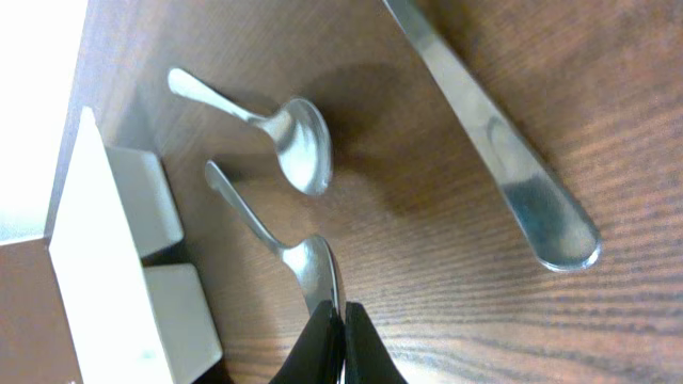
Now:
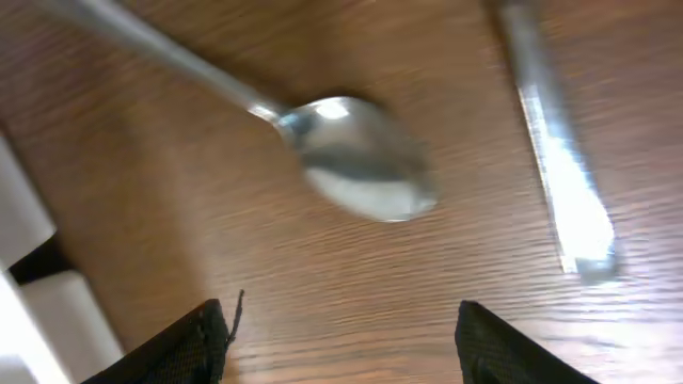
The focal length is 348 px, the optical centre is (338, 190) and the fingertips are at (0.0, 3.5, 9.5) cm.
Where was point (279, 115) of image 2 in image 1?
[265, 124]
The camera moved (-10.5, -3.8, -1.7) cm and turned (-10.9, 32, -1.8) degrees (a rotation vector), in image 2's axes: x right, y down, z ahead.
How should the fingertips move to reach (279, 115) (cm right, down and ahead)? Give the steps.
Same point in image 1: (265, 124)
Lens distortion: small
With the camera's turn undone = (265, 124) rotated by (10.9, -32, 1.8) degrees = (-9, 3)
Parallax in x = -9 - 279 = -288 px
Pixels from centre = -9 - 338 = -347 px
Depth = (focal length × move right - pixels from centre × move ahead) / parallax = (348 × (-10.5) - (-347) × (-1.7)) / (-288) = (-3654 - 589.9) / (-288) = -4243.9 / (-288) = 14.7 cm
Right of the camera = (x - centre x) × depth / focal length = (279 - 338) × 14.7 / 348 = -2.5 cm
Down from the camera = (y - centre y) × depth / focal length = (115 - 190) × 14.7 / 348 = -3.2 cm
From the fingertips = (right, down, depth) - fingertips = (-2.5, -3.2, 14.7) - (0.0, 3.5, 9.5) = (-2.5, -6.7, 5.2) cm
If I closed now, would that point be between the fingertips? no
